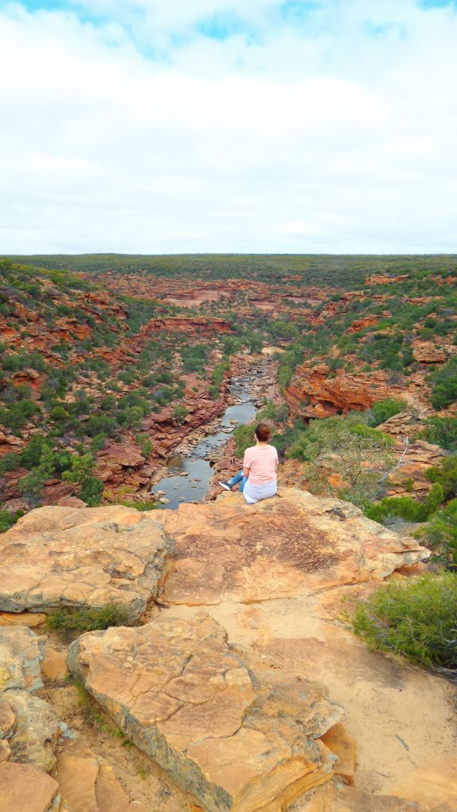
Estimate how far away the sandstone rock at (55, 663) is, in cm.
343.0
